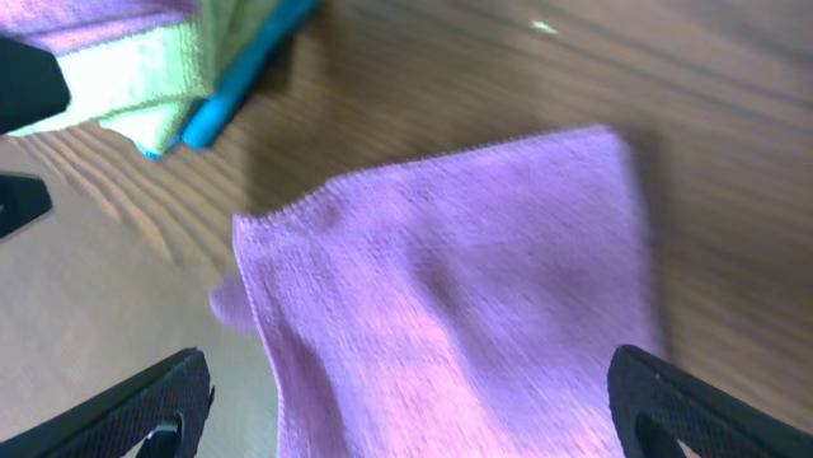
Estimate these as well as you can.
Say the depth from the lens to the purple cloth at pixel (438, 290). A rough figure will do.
0.16 meters
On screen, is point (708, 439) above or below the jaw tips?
below
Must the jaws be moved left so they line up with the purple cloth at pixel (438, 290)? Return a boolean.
false
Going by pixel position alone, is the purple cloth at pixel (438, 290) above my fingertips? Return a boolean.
true
